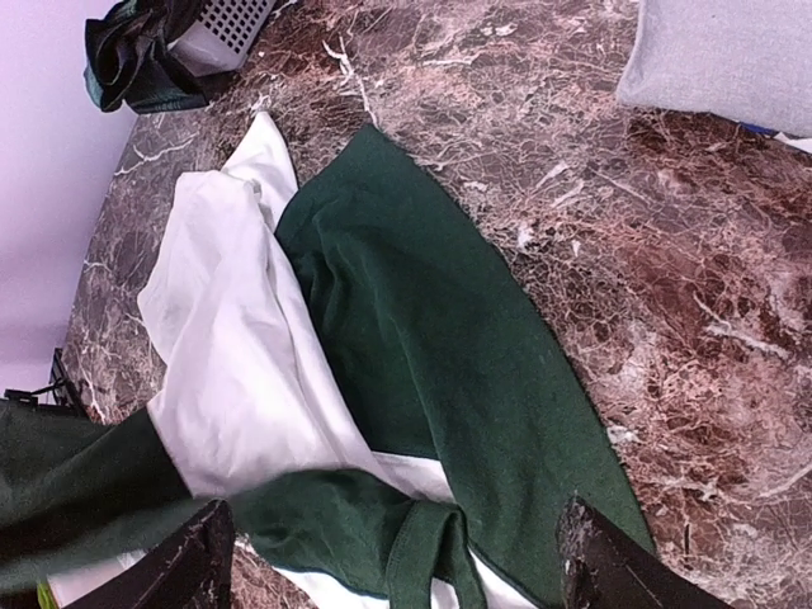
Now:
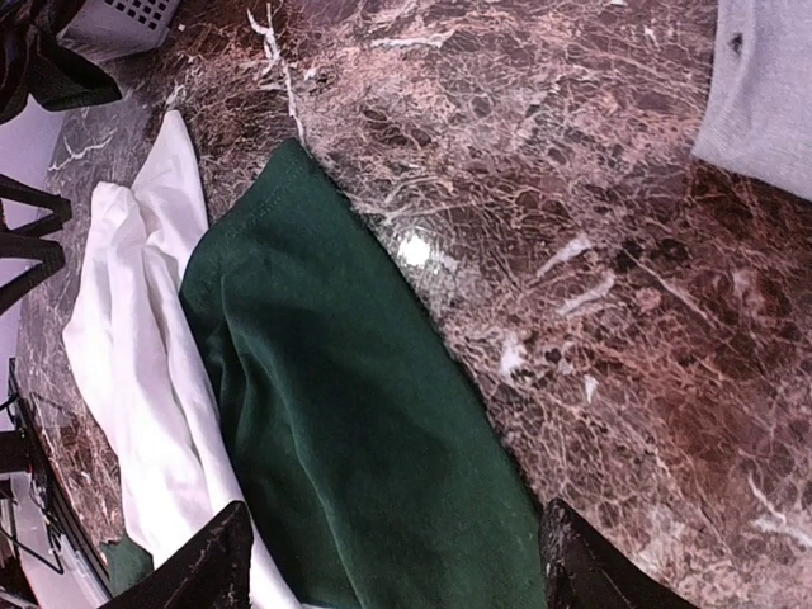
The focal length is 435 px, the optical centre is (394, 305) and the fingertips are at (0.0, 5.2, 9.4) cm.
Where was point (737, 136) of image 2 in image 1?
[635, 84]
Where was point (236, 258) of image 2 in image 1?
[328, 200]
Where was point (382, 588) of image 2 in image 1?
[444, 396]
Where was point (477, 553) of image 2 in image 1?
[512, 373]
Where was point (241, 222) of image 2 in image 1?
[331, 178]
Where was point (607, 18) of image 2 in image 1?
[573, 41]
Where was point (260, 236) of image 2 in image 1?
[347, 185]
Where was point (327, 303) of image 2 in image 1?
[399, 220]
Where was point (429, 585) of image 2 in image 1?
[478, 400]
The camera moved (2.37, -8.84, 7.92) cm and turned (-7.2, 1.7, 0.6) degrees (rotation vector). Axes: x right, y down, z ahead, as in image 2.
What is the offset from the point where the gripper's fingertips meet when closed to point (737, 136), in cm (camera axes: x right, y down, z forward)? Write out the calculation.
Same point in image 1: (635, 84)
Lens distortion: too large to triangulate
Depth ~ 8.3 cm
Right of the camera ~ 8.9 cm
Down from the camera ~ -4.4 cm
Offset = (right, down, depth) - fingertips = (8.9, -4.4, 8.3) - (0.0, 5.2, 9.4) = (8.9, -9.6, -1.1) cm
Is that point where the fingertips would close? no
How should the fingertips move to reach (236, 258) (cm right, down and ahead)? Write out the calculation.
Same point in image 1: (328, 200)
Lens distortion: small
Corrected for the turn = (328, 200) rotated by (7.2, -1.7, -0.6) degrees = (310, 140)
Parallax in y = 140 - 258 = -118 px
Pixels from centre = 140 - 305 = -165 px
Depth = (focal length * move down - pixels from centre * move ahead) / parallax = (435 * (-8.84) - (-165) * 7.92) / (-118) = (-3845.4 - (-1306.8)) / (-118) = -2538.6 / (-118) = 21.5 cm
Right of the camera ~ -8.2 cm
Down from the camera ~ -2.4 cm
Offset = (right, down, depth) - fingertips = (-8.2, -2.4, 21.5) - (0.0, 5.2, 9.4) = (-8.2, -7.6, 12.1) cm
Is that point where the fingertips would close? no
